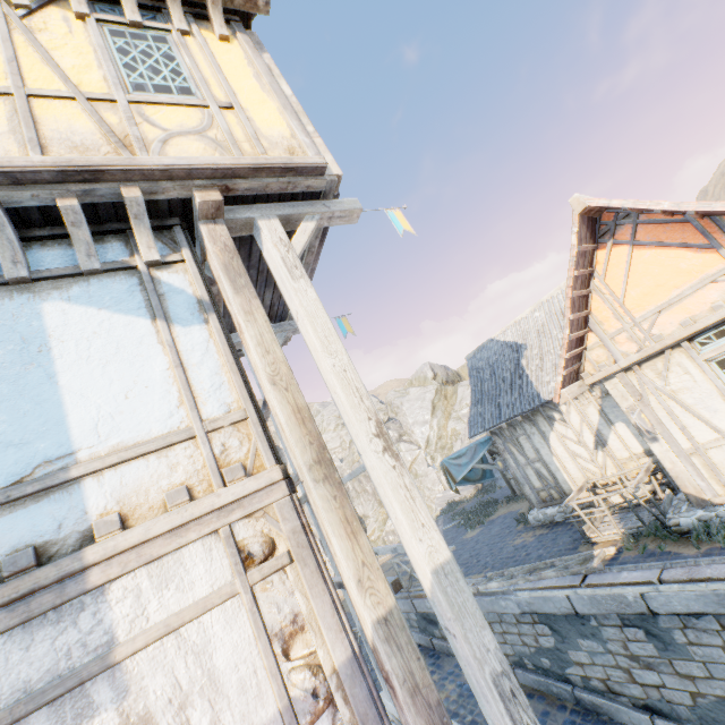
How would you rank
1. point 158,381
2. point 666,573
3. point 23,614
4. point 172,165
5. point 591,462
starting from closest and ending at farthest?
point 23,614, point 158,381, point 172,165, point 666,573, point 591,462

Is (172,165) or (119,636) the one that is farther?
(172,165)

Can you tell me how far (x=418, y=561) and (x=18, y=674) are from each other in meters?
2.61

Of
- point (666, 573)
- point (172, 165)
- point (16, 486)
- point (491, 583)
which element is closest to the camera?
point (16, 486)

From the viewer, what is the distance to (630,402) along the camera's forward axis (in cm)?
755

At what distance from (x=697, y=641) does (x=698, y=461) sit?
2981 millimetres

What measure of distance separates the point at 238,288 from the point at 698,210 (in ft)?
22.2

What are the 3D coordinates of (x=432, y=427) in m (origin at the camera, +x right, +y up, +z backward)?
(6.79, -6.35, -35.31)

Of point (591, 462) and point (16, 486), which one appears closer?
point (16, 486)

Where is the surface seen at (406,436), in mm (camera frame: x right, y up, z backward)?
(4459, -7586, -37062)

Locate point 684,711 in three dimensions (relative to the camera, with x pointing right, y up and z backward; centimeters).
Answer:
(543, -589, -611)

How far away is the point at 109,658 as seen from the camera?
2.21 metres

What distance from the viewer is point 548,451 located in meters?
11.6

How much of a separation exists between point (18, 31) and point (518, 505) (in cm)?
1836

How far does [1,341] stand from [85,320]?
0.56 m

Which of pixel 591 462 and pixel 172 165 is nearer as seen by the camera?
pixel 172 165

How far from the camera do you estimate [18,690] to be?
2055 mm

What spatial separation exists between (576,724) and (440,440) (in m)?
27.7

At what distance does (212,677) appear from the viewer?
7.68 feet

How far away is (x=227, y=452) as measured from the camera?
3.00m

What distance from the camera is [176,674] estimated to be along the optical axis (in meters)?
2.29

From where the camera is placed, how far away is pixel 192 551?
103 inches

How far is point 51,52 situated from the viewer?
363 centimetres
